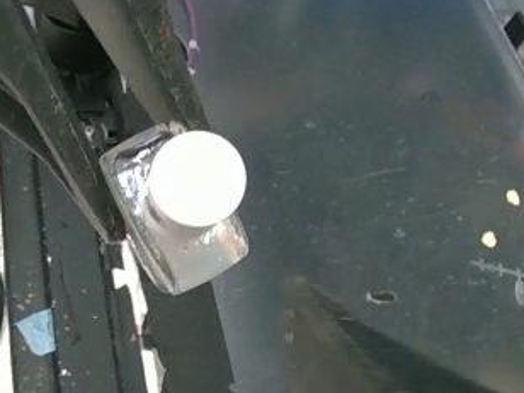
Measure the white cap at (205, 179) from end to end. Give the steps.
Real size ≈ 1.6 cm
Opposite edges: (148, 179), (245, 179)
Size in pixels = 245 - 148 = 97 px
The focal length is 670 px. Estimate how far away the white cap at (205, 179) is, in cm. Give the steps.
Depth = focal length · real size / size in pixels = 670 · 1.6 / 97 = 11.1 cm
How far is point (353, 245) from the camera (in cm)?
55.0
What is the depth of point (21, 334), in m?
0.476
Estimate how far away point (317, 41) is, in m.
0.666
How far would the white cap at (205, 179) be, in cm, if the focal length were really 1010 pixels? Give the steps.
Depth = focal length · real size / size in pixels = 1010 · 1.6 / 97 = 16.7 cm
